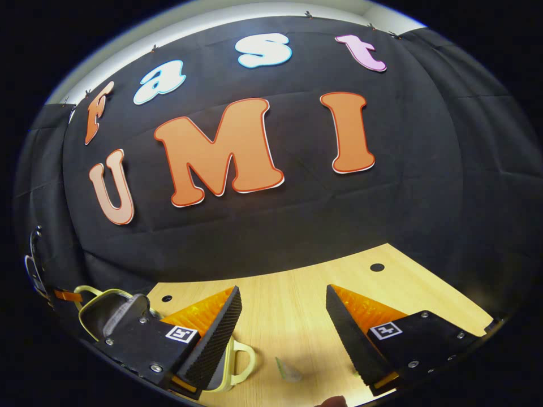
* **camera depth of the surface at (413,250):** 62.6 cm
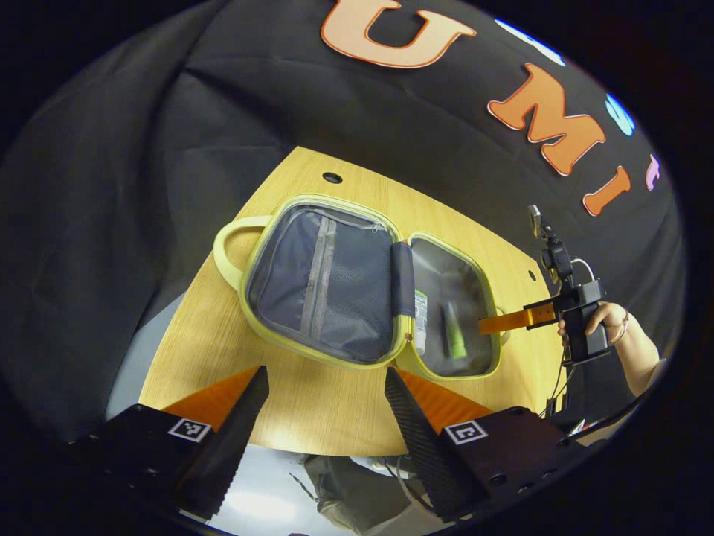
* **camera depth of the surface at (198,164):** 54.5 cm
